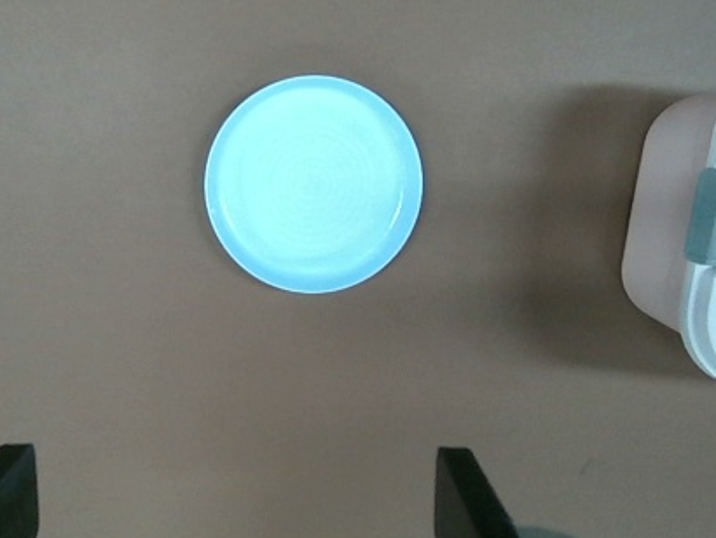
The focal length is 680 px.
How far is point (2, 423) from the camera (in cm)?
61.9
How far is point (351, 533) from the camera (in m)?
0.64
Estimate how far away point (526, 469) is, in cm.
63.8
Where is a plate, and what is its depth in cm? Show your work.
Position in the image: (315, 184)
Endpoints: (215, 233), (411, 135)
Span in pixels = √((411 − 215)² + (233 − 135)²) = 219 px
True span ≈ 18.8 cm
Distance = focal length × true span / span in pixels = 680 × 18.8 / 219 = 58.4 cm
